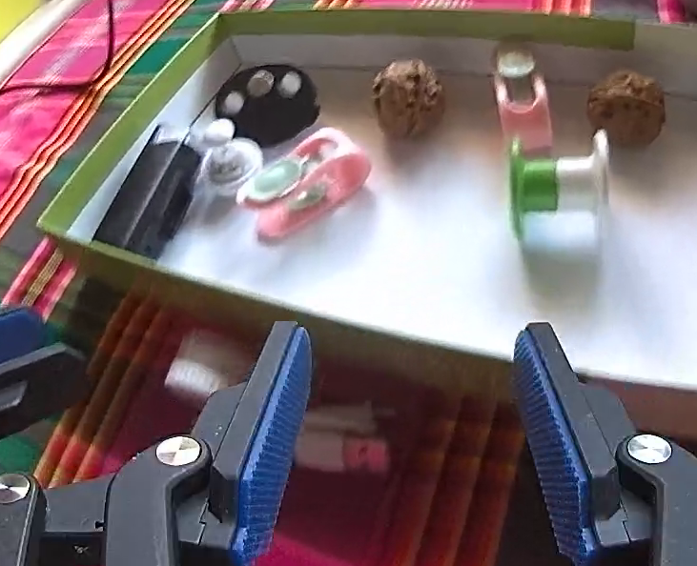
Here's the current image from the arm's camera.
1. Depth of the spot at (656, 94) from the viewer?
179 millimetres
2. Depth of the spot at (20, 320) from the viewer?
172 millimetres
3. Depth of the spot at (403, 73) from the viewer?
213 millimetres
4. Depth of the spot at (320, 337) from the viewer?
164 millimetres
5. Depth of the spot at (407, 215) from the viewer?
209 millimetres
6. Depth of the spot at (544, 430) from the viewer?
95 millimetres
